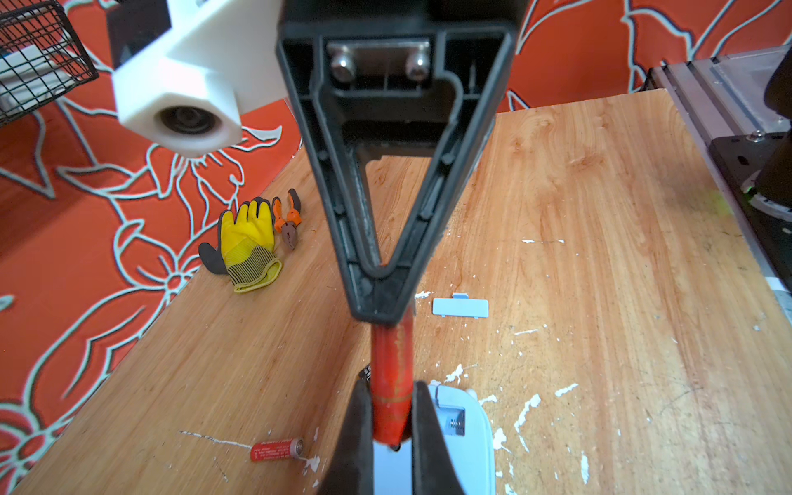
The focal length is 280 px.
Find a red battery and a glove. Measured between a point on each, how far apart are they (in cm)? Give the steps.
Red battery: pixel (284, 449), depth ≈ 24.6 cm
Glove: pixel (243, 256), depth ≈ 43.3 cm
Gap in the image plane ≈ 20.7 cm
Depth gap = 43.3 − 24.6 = 18.7 cm
Total distance = √(gap in the image plane² + depth gap²) = √(20.7² + 18.7²) = 27.9 cm
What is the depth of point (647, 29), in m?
0.431
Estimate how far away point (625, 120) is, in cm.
39.9
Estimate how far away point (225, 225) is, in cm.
49.2
